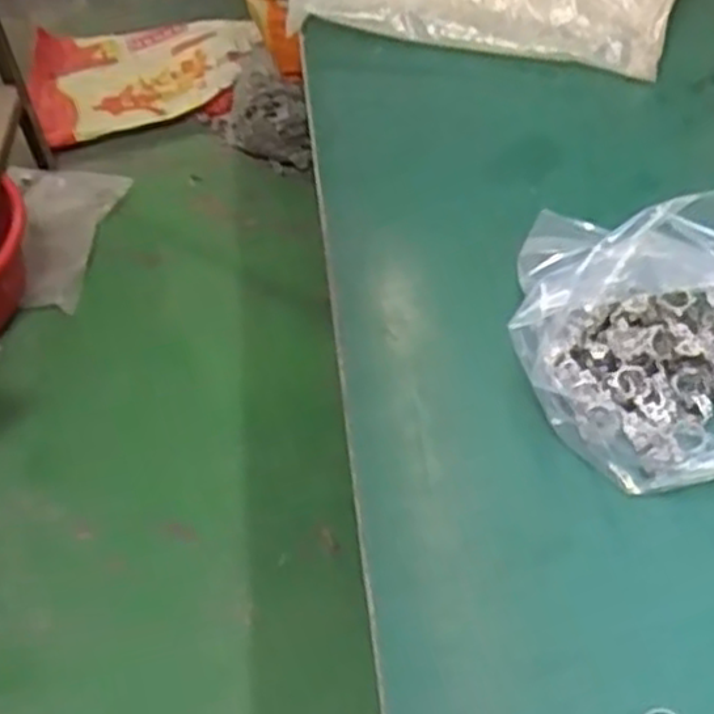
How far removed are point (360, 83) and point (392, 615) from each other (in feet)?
1.564

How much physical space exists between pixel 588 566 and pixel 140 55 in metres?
1.752

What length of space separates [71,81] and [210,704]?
1327 millimetres

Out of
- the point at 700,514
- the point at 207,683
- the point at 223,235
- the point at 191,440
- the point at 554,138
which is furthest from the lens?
the point at 223,235

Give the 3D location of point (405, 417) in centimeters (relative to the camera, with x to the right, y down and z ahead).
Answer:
(2.8, 3.5, 52.7)

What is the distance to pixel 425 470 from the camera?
19.91 inches

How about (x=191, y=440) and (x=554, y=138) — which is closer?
(x=554, y=138)

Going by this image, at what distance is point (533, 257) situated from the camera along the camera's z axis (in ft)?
1.971

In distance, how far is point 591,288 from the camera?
1.610ft

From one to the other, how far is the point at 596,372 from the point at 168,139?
1.463m

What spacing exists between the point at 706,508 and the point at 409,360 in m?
0.189

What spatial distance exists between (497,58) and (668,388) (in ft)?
1.190

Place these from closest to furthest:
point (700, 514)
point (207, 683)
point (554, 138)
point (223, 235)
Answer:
point (700, 514), point (554, 138), point (207, 683), point (223, 235)

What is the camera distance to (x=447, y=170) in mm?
695

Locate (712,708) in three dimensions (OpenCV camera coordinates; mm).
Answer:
(161, 159, 411)

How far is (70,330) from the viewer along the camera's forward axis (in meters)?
1.580

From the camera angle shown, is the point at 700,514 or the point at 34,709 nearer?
the point at 700,514

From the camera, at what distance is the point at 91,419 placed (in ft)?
4.860

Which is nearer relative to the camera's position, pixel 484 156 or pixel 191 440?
pixel 484 156

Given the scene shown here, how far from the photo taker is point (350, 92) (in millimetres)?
764

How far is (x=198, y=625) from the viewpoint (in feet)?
4.071

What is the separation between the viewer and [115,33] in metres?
2.056

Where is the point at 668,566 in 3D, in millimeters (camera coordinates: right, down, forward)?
(158, 106, 458)
